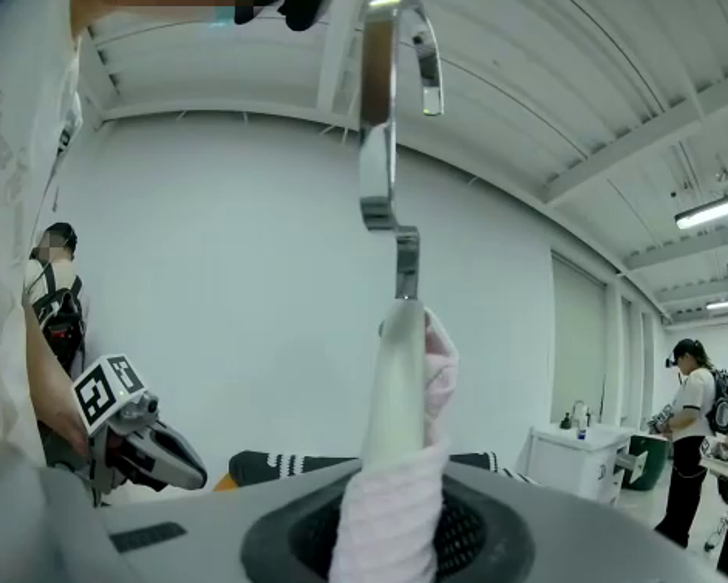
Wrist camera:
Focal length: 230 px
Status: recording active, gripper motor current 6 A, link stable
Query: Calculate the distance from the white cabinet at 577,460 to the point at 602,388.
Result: 186 centimetres
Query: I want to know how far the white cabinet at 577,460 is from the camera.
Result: 92 centimetres
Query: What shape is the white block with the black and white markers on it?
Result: A cube
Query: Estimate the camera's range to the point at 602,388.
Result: 189 centimetres
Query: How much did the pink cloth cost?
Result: Can't tell from the photo
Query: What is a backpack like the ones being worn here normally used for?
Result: It is used for carrying things on a person's back.
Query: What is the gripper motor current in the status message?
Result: 6 A
